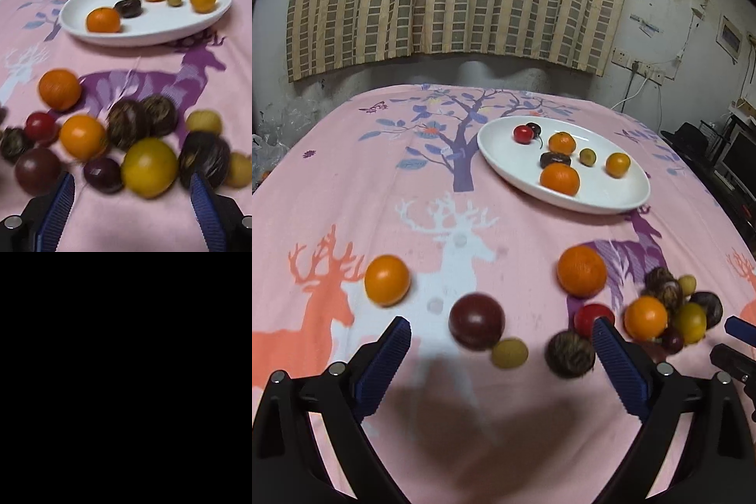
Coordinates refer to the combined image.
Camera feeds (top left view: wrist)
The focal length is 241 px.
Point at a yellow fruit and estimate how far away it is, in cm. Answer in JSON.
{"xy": [149, 167], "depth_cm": 14.6}
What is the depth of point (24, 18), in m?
0.43
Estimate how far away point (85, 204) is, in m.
0.17
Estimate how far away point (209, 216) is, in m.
0.09
